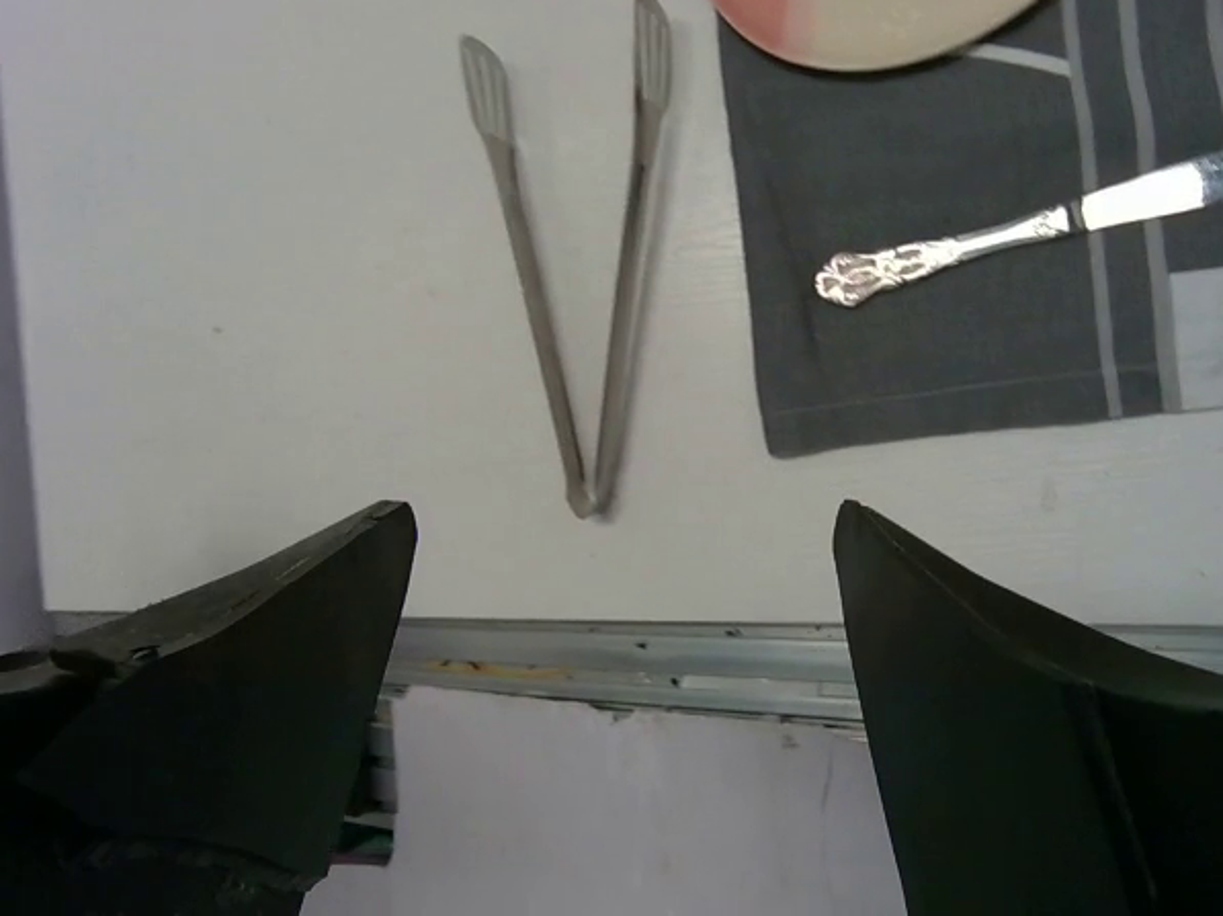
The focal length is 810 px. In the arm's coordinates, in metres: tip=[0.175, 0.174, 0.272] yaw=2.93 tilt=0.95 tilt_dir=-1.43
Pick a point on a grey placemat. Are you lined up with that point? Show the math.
Grey placemat: pixel (1168, 54)
Spot straight below the gripper: (884, 464)
Offset right in the picture: about 0.115 m
Offset up in the picture: about 0.173 m
Picture right, in the arm's axes = (cos(yaw), sin(yaw)) = (cos(2.93), sin(2.93)) = (-0.978, 0.210)
Picture up, in the arm's axes = (-sin(yaw), cos(yaw)) = (-0.210, -0.978)
Move = offset right * picture right + offset up * picture up = 0.115 * (-0.978, 0.210) + 0.173 * (-0.210, -0.978) = (-0.149, -0.145) m
Target = tip + move = (0.175, 0.174) + (-0.149, -0.145) = (0.026, 0.029) m
Length of the move = sqrt((-0.149)^2 + (-0.145)^2) = 0.208 m
Lined up (within 0.02 m)? 0.208 >= 0.02, so no
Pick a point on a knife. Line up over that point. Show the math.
Knife: pixel (1209, 179)
Spot straight below the gripper: (884, 464)
Offset right in the picture: about 0.130 m
Offset up in the picture: about 0.120 m
Picture right, in the arm's axes = (cos(yaw), sin(yaw)) = (cos(2.93), sin(2.93)) = (-0.978, 0.210)
Picture up, in the arm's axes = (-sin(yaw), cos(yaw)) = (-0.210, -0.978)
Move = offset right * picture right + offset up * picture up = 0.130 * (-0.978, 0.210) + 0.120 * (-0.210, -0.978) = (-0.152, -0.090) m
Target = tip + move = (0.175, 0.174) + (-0.152, -0.090) = (0.023, 0.084) m
Length of the move = sqrt((-0.152)^2 + (-0.090)^2) = 0.177 m
Already lined up (within 0.02 m)? 0.177 >= 0.02, so no
